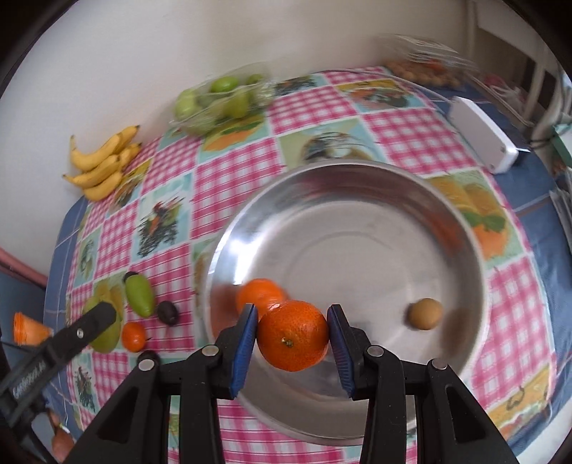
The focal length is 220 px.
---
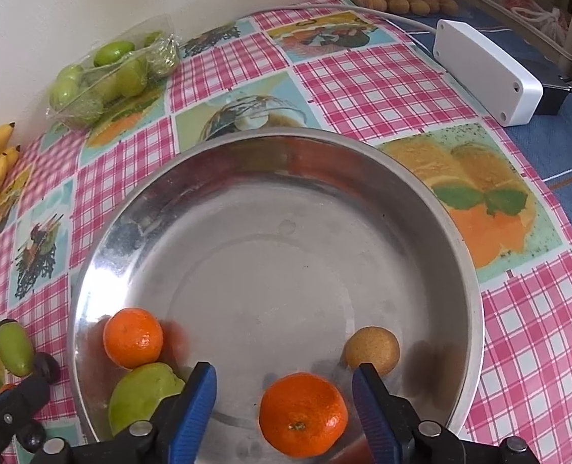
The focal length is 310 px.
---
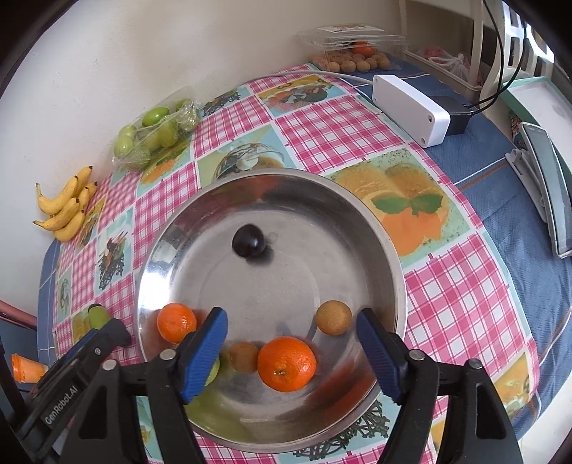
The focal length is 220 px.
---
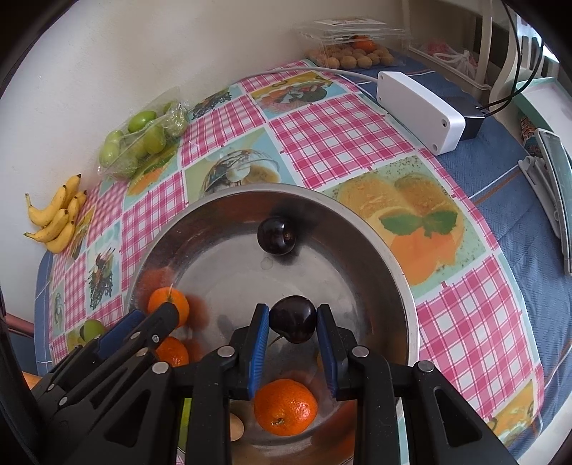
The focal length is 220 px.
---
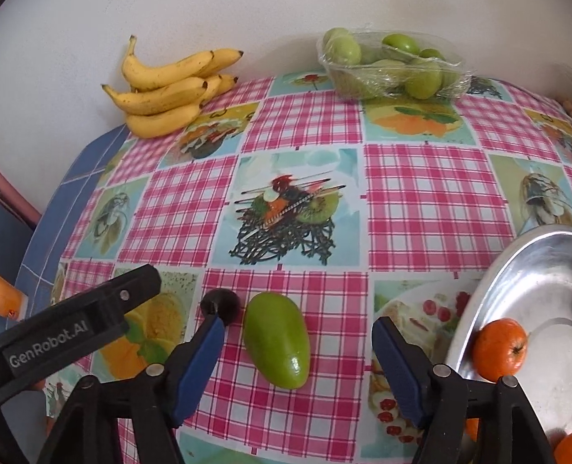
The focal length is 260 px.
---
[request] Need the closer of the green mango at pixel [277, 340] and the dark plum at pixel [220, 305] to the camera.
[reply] The green mango
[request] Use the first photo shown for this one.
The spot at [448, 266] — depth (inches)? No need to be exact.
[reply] 6 inches
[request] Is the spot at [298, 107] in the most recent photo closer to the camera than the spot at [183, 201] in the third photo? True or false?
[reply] False
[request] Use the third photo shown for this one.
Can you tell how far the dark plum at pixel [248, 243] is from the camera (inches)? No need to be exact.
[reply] 7 inches
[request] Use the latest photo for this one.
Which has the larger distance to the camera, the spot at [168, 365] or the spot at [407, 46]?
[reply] The spot at [407, 46]
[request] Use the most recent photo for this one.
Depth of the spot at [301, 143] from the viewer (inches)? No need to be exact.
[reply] 9 inches
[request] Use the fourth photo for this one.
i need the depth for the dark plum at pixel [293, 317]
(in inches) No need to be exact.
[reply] 4 inches
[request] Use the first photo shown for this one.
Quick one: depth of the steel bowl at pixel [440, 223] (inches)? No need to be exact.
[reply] 6 inches
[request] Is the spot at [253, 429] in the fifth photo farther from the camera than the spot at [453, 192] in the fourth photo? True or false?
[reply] False
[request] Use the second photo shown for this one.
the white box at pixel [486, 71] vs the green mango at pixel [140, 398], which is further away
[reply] The white box
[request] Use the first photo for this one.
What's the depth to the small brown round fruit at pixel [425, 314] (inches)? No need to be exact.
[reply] 5 inches
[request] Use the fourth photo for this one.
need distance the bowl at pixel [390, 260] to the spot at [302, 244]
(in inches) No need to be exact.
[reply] 3 inches
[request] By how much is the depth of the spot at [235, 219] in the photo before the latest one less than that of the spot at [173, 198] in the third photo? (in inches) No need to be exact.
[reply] 3 inches
